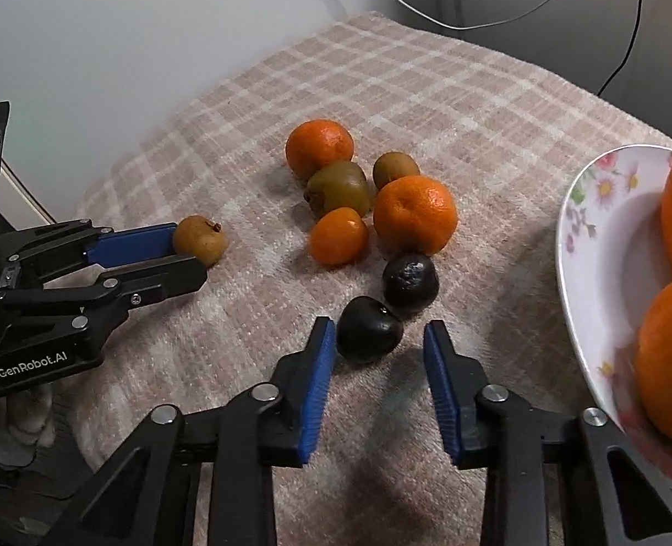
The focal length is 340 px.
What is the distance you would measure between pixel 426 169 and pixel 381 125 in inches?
2.13

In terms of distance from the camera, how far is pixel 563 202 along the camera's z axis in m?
0.114

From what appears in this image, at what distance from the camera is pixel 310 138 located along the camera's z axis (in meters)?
0.174

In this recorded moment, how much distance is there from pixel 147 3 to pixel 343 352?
352mm

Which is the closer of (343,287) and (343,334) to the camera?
(343,334)

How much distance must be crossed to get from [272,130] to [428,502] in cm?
24.8

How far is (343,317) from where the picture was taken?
0.423ft

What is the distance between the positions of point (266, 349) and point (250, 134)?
171 millimetres

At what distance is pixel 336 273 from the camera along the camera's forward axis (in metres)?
0.160

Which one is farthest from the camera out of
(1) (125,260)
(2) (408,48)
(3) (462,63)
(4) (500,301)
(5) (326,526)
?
(2) (408,48)

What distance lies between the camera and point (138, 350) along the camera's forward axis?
161mm

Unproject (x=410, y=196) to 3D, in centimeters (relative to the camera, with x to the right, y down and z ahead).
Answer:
(3.1, -3.2, 13.6)

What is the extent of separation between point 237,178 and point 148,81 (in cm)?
19.3

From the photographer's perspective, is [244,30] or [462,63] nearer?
[462,63]

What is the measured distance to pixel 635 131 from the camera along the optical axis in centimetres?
16.5

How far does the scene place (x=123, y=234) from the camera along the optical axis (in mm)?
161

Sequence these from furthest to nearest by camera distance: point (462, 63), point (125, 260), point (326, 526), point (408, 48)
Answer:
point (408, 48)
point (462, 63)
point (125, 260)
point (326, 526)

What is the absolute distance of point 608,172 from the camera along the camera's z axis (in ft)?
0.394

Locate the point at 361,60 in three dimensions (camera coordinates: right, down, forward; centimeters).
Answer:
(2.0, -19.9, 27.4)

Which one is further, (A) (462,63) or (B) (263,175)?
(A) (462,63)

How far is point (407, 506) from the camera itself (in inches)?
3.98

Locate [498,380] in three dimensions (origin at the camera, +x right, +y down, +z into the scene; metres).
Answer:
(0.062, 0.044, 0.118)

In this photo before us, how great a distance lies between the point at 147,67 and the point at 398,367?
1.153 feet
